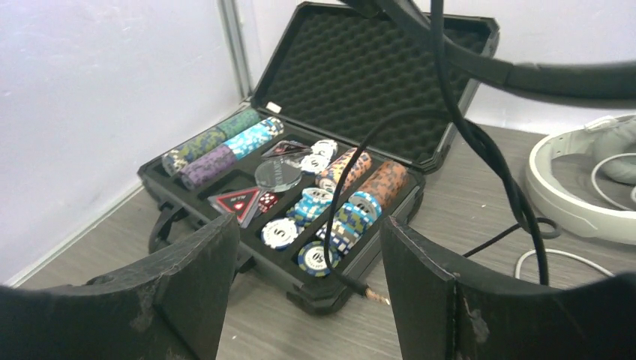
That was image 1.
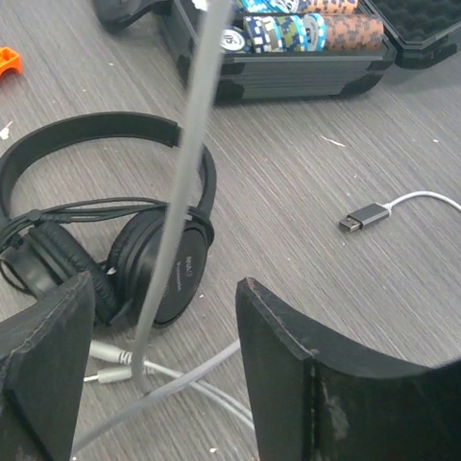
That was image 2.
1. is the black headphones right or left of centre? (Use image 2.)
left
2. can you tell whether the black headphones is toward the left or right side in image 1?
right
